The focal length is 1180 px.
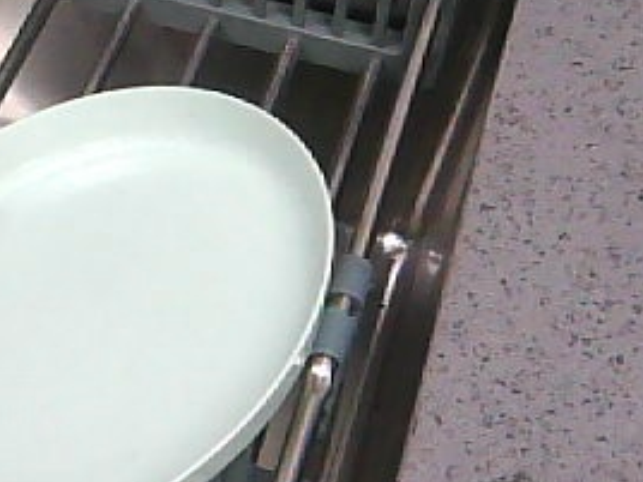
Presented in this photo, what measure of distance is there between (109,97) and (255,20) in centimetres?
8.5

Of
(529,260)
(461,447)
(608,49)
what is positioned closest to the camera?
(461,447)

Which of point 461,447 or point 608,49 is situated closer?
point 461,447

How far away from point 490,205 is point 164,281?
0.106 m

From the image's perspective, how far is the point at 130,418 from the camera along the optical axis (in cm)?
34.5

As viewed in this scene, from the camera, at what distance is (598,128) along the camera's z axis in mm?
383

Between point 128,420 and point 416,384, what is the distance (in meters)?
0.087

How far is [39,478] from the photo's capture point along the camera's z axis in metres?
0.334

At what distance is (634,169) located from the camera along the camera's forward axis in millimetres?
373

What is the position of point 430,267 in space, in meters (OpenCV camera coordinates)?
(0.032, 0.008, 0.351)

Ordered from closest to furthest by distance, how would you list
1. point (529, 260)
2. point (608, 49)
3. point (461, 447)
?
point (461, 447)
point (529, 260)
point (608, 49)

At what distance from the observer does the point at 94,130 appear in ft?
1.361

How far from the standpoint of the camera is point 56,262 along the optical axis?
1.292 feet

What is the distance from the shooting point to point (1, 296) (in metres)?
0.389

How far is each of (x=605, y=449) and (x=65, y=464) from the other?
0.150 m

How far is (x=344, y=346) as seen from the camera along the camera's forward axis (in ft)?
1.118

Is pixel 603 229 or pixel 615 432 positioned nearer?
pixel 615 432

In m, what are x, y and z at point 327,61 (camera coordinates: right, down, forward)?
(0.003, -0.073, 0.486)

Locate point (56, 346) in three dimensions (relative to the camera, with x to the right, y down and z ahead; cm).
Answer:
(-8.5, 3.4, 37.2)

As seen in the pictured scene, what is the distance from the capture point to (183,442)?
327 mm

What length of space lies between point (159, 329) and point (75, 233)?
0.185 ft

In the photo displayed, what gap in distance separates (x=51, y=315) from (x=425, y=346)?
128mm
